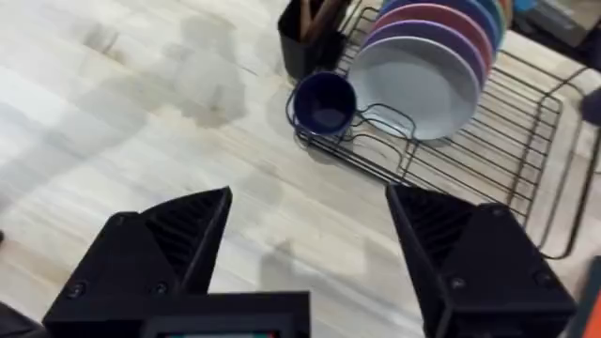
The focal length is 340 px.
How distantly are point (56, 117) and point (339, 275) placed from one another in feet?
1.566

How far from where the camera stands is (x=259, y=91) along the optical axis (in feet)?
1.795

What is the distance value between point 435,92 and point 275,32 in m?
0.281

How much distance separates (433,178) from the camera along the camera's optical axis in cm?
52.9

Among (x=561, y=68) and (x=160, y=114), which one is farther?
(x=561, y=68)

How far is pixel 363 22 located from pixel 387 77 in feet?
0.540

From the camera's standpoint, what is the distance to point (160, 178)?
0.500 meters

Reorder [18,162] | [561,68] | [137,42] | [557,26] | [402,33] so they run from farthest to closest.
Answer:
[557,26]
[561,68]
[137,42]
[18,162]
[402,33]

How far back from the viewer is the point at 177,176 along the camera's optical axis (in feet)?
1.649

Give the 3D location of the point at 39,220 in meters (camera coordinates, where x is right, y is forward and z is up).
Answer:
(-0.366, 0.474, -0.078)

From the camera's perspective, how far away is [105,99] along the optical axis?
20.66 inches

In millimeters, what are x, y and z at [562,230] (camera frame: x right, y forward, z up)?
(395, 525, -102)

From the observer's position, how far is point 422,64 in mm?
443

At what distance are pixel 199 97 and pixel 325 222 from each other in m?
0.275

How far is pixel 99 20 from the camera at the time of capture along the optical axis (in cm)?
55.9

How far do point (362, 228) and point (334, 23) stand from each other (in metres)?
0.303

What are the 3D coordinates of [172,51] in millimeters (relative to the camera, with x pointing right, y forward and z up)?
(-214, 555, 183)

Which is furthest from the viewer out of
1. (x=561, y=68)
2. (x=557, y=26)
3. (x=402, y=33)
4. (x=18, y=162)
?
(x=557, y=26)

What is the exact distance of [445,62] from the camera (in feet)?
1.383

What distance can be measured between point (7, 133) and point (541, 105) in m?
0.838

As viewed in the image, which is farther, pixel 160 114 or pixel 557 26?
pixel 557 26

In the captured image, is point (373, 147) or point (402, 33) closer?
point (402, 33)

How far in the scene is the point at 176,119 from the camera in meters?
0.525
